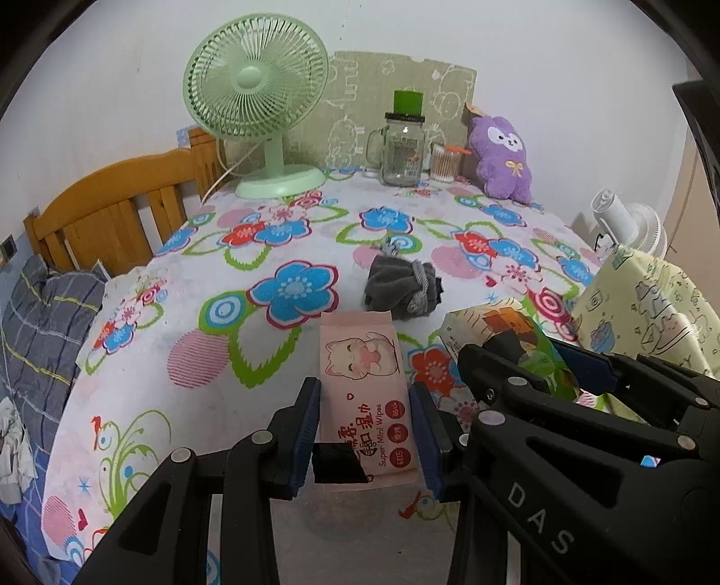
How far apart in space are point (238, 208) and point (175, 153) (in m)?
0.29

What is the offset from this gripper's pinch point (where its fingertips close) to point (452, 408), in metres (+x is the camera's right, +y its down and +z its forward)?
(0.058, 0.026, 0.035)

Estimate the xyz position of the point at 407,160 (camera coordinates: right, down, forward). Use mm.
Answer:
(79, -273, 433)

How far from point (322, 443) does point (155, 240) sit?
79.7 cm

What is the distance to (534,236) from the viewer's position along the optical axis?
1.194 ft

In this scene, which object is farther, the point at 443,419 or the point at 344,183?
the point at 344,183

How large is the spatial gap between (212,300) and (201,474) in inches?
8.03

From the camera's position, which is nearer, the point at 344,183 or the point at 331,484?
the point at 331,484

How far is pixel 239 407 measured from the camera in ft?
0.53

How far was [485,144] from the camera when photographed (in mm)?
454

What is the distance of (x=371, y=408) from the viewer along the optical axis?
0.372 feet

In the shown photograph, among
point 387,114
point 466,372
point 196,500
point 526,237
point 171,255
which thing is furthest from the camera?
point 387,114

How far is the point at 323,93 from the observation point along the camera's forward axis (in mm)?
442

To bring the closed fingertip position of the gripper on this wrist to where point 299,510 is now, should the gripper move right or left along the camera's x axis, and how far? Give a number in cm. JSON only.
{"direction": "left", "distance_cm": 3.3}

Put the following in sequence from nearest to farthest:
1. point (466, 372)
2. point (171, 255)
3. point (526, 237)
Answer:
1. point (466, 372)
2. point (171, 255)
3. point (526, 237)

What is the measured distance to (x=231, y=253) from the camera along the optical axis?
29.2 centimetres

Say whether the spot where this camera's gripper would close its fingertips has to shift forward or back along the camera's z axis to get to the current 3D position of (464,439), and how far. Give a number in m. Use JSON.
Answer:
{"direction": "back", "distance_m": 0.058}

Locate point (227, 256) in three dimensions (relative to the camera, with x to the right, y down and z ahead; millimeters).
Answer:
(-156, -67, 288)

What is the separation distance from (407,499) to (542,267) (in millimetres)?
312

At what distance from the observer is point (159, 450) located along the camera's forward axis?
0.421 ft

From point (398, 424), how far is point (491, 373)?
0.144 feet

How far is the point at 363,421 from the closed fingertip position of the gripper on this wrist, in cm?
2.3

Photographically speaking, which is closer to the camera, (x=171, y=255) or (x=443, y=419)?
(x=443, y=419)

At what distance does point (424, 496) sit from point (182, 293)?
27.3 centimetres

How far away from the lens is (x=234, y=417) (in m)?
0.15

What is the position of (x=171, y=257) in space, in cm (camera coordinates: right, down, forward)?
(-24.8, -7.4, 29.1)

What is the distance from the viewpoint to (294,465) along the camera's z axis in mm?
69
